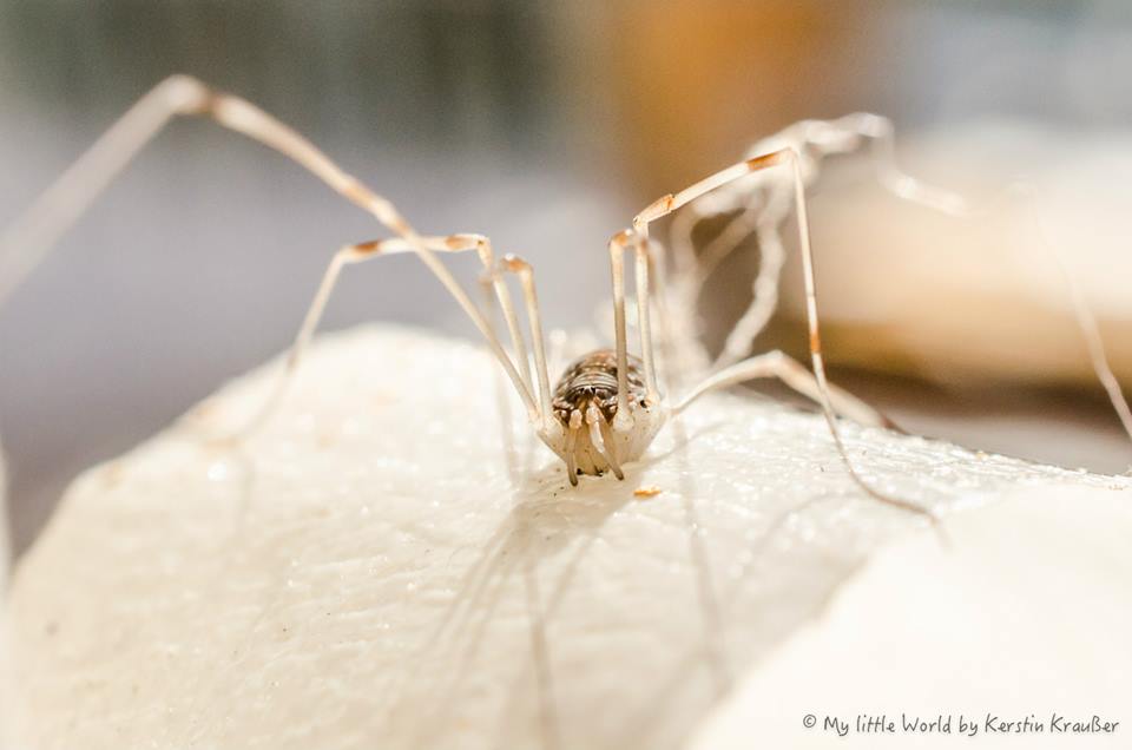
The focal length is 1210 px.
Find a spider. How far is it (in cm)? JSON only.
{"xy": [601, 380], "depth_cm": 4.6}
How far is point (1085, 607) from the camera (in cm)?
3.8
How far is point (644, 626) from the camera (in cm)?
3.3
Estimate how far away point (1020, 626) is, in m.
0.038
